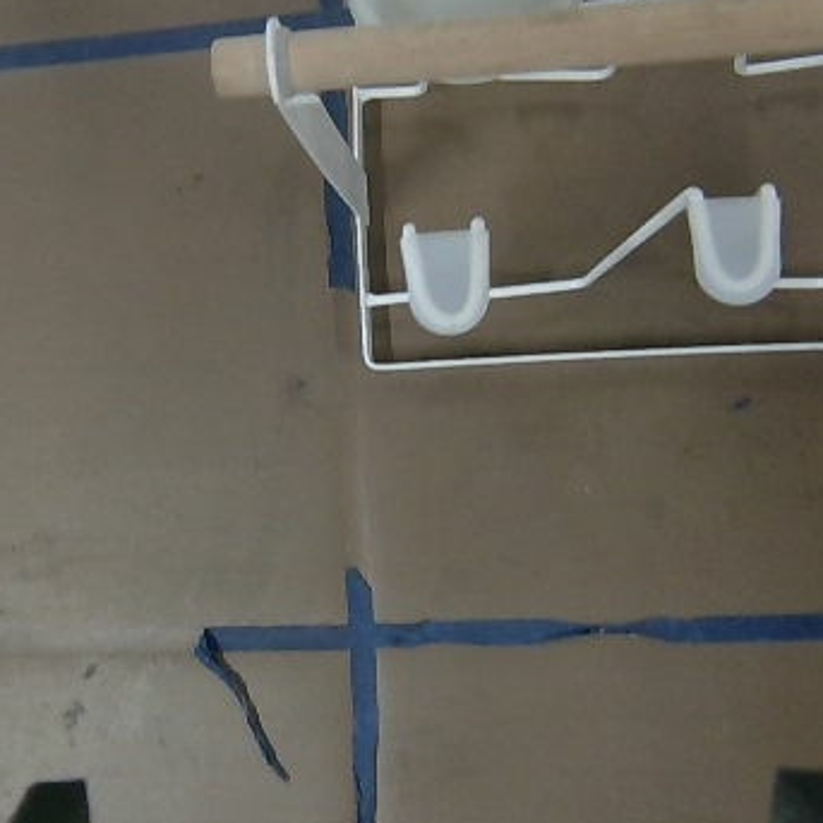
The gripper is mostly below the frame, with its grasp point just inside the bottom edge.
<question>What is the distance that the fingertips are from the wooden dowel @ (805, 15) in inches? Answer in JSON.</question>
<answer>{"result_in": 7.3}</answer>
